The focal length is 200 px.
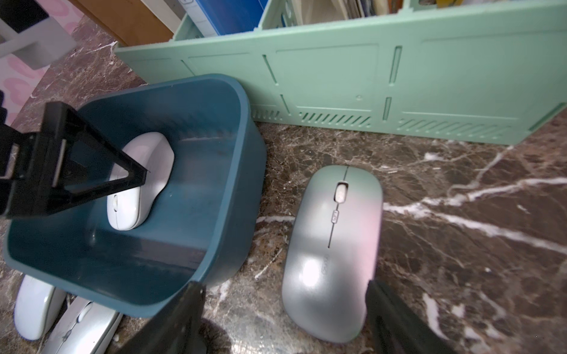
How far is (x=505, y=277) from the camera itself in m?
0.12

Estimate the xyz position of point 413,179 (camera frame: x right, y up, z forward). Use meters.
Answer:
(0.098, -0.002, 0.152)

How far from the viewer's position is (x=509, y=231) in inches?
4.91

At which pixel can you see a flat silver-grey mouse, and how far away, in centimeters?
(332, 240), 13.2 centimeters

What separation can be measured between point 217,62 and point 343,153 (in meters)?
0.12

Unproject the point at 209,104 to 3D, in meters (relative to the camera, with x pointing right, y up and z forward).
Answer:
(-0.070, 0.064, 0.190)

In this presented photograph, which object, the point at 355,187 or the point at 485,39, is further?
the point at 355,187

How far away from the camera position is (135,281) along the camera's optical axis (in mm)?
156

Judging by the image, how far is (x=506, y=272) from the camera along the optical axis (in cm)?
11.9

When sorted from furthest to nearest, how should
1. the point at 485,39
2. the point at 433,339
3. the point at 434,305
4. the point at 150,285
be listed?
the point at 150,285
the point at 434,305
the point at 485,39
the point at 433,339

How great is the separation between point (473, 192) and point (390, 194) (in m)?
0.05

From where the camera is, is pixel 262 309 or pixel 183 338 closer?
pixel 183 338

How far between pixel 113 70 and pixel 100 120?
9.01 inches

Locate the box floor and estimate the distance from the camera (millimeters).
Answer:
[191, 183], 219 millimeters

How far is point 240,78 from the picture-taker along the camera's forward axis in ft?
0.54

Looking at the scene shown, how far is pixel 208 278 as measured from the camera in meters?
0.12

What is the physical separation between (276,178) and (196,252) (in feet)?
0.33

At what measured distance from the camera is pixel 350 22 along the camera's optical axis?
4.07 inches

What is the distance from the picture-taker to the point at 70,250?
0.697 ft
